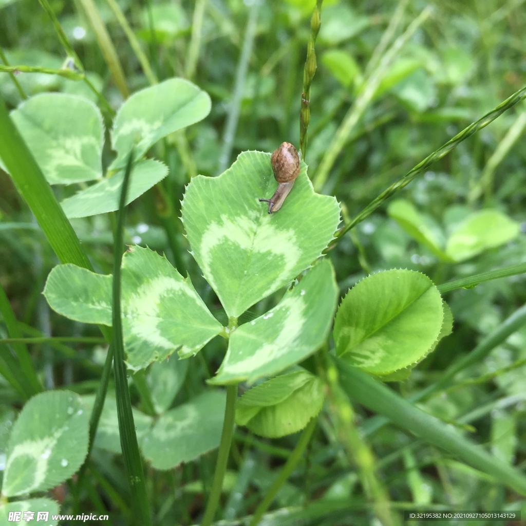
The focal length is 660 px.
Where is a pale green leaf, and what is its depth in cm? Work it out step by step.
Location: (141, 305)
Opposite edges: (48, 277), (219, 331)
Apparent size = √((219 − 48)² + (331 − 277)²) = 179 px
Physical size ≈ 2.3 cm
Depth = focal length × physical size / apparent size = 660 × 2.3 / 179 = 8.5 cm
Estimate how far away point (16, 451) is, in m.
0.096
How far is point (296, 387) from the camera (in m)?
0.085
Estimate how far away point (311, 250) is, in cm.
8.4
